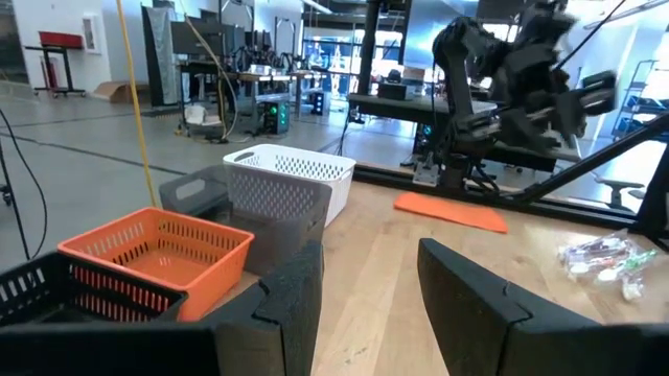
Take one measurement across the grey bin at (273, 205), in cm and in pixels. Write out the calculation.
Actual span ≈ 20.3 cm
Edge pixels: (162, 202), (322, 236)
Apparent span = √((322 - 162)² + (236 - 202)²) = 164 px
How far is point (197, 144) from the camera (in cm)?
411.6
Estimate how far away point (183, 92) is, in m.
4.81
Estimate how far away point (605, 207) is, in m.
0.70
